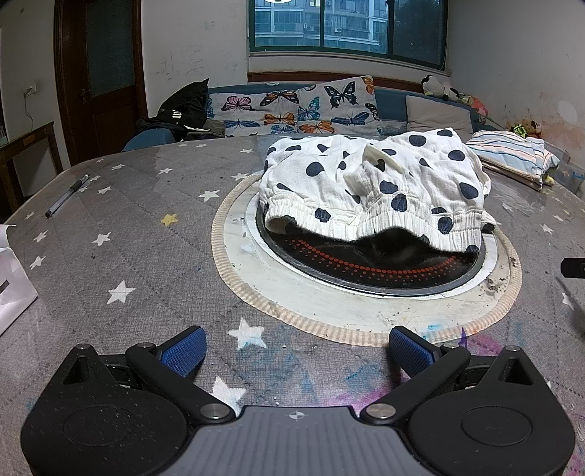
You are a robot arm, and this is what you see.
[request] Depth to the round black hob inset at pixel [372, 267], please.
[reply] 8.5 in.
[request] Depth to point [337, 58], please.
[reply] 89.4 in.
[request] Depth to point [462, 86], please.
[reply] 89.0 in.
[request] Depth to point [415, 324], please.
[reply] 6.5 in.
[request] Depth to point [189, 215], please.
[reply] 11.1 in.
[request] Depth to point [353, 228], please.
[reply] 9.8 in.
